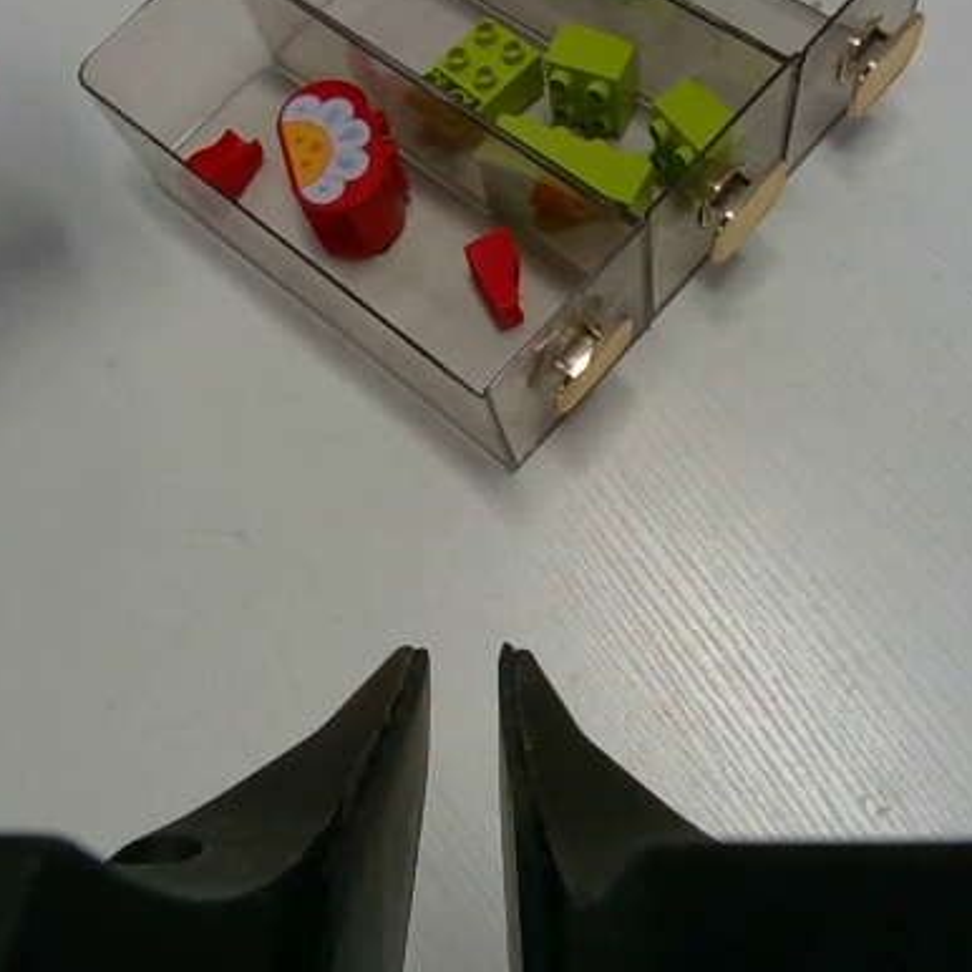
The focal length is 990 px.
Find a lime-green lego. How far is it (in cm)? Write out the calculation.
Pixel: (590, 64)
Edges: (547, 81), (638, 81)
Size in the image = 638 - 547 = 91 px
Actual size ≈ 3.5 cm
Depth = focal length * actual size / size in the image = 990 * 3.5 / 91 = 38.1 cm
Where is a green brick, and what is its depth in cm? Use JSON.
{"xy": [686, 122], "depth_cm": 36.0}
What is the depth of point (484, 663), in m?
0.349
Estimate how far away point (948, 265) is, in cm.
36.7
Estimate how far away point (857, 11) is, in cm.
33.2
